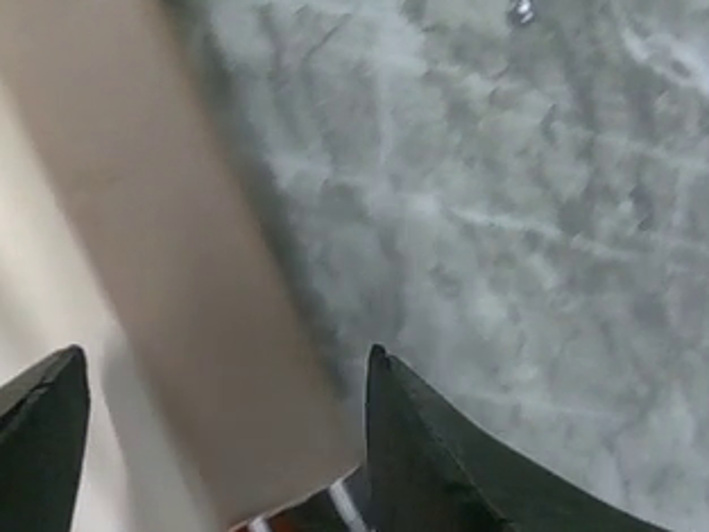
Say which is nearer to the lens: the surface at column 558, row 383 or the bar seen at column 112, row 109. The bar seen at column 112, row 109
